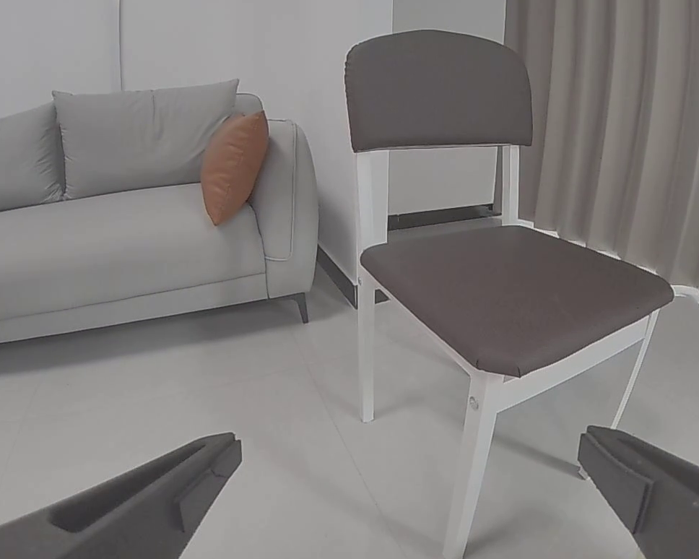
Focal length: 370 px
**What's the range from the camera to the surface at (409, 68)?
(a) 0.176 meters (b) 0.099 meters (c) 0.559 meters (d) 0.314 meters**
(c) 0.559 meters

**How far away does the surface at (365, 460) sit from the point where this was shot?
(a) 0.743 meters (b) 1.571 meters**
(a) 0.743 meters

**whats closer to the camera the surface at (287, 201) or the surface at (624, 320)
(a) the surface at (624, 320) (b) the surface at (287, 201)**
(a) the surface at (624, 320)

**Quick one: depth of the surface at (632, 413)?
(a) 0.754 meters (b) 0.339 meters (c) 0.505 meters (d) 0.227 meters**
(a) 0.754 meters

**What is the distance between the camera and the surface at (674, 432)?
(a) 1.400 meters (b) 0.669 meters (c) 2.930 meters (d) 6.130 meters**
(b) 0.669 meters

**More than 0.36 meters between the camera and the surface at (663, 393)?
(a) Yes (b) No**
(a) Yes

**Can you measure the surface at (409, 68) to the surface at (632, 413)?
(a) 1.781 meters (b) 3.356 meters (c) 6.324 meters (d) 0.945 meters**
(d) 0.945 meters

